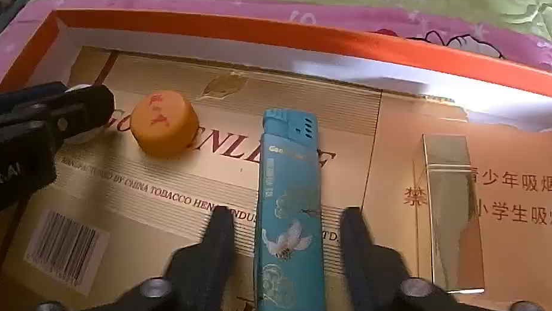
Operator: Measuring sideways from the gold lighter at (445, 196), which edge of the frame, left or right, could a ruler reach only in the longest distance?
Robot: left
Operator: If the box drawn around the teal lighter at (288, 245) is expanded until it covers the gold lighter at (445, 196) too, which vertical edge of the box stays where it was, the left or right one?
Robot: left
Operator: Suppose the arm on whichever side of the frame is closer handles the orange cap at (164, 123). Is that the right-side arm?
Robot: no
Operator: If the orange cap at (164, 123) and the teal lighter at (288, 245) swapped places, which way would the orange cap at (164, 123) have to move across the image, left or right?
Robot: right
